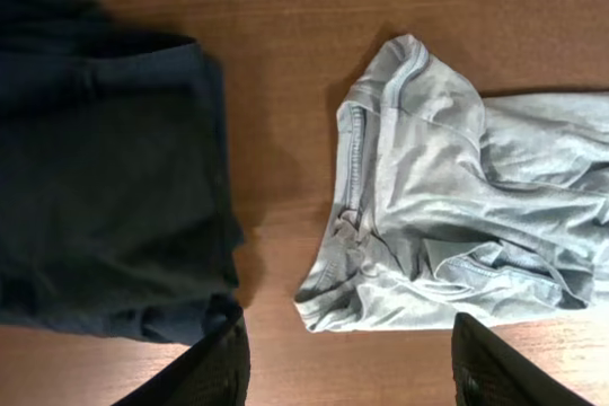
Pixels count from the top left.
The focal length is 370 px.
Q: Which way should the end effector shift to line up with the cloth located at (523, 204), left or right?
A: Right.
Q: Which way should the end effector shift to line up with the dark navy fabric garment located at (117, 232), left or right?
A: Left.
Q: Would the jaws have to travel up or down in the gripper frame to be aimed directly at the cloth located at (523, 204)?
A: Down.
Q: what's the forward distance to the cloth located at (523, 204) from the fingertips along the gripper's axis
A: Approximately 19.6 centimeters.
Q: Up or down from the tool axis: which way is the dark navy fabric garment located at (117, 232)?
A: Down.
